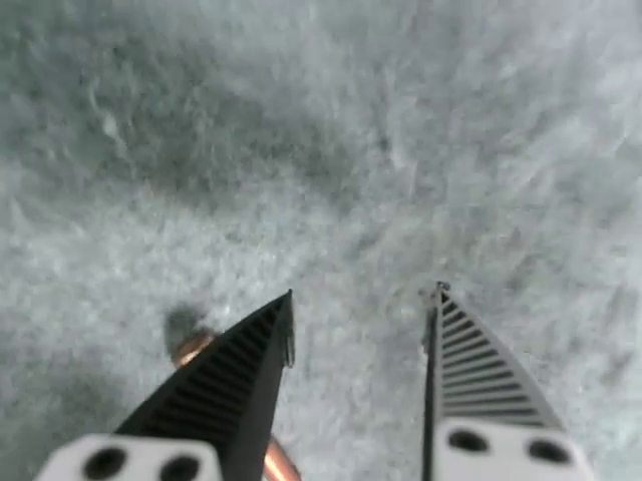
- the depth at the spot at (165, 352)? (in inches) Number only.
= 6.2
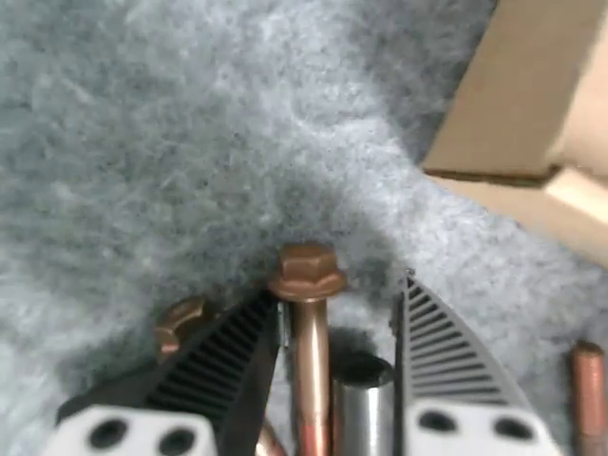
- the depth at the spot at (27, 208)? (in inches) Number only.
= 4.8
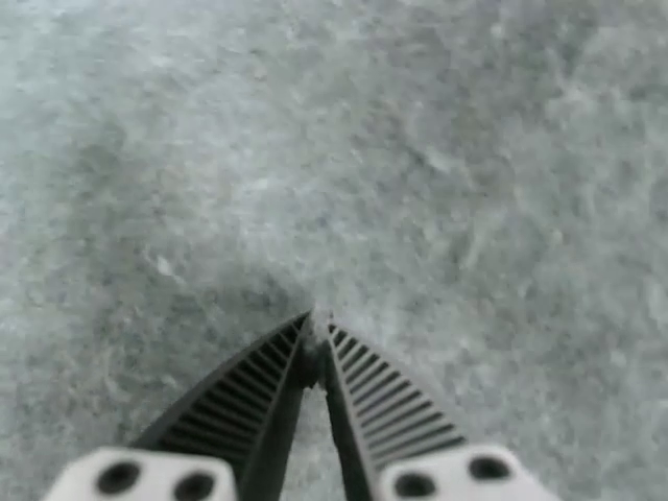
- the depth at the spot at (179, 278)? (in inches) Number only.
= 6.1
